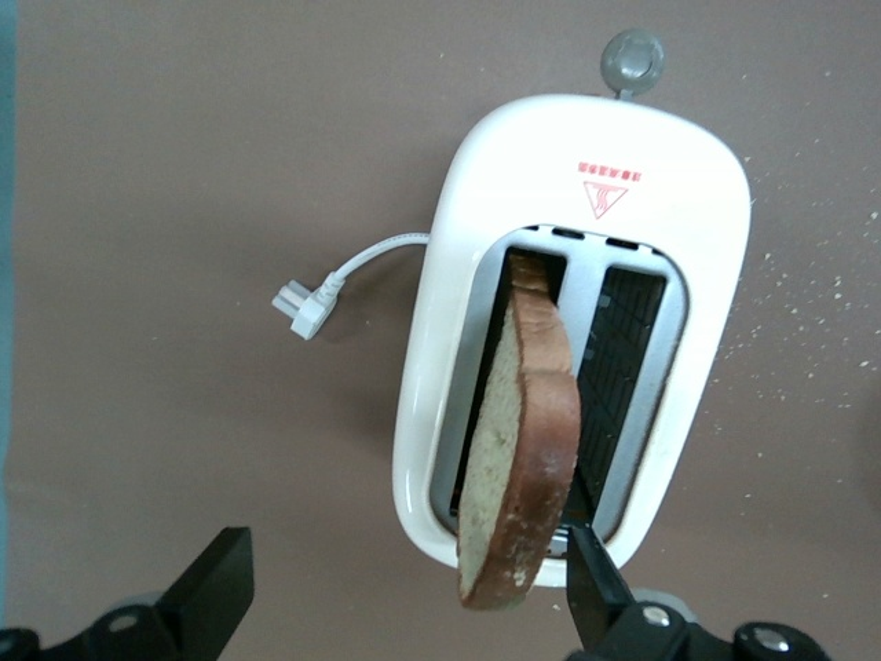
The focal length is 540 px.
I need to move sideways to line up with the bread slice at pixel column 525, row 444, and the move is 1.3 in to the right.
